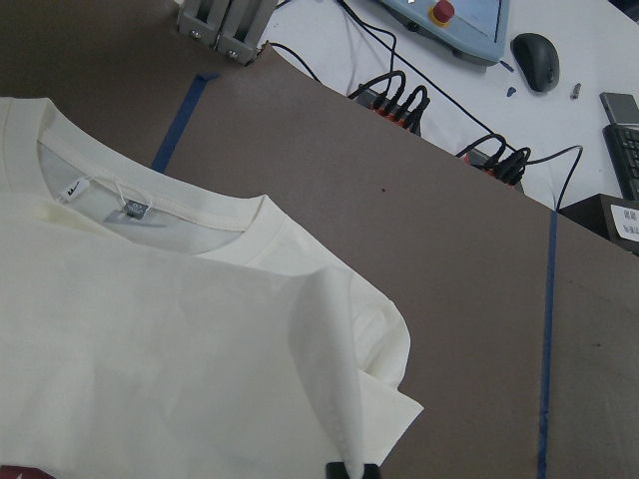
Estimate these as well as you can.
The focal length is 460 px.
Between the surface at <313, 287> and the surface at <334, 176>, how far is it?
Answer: roughly 19 centimetres
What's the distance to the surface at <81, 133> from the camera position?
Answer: roughly 33 centimetres
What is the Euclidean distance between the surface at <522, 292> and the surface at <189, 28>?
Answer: roughly 39 centimetres
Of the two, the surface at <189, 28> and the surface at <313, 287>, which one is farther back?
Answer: the surface at <189, 28>
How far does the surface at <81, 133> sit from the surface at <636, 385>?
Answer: roughly 59 centimetres
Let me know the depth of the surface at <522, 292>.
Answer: roughly 47 centimetres
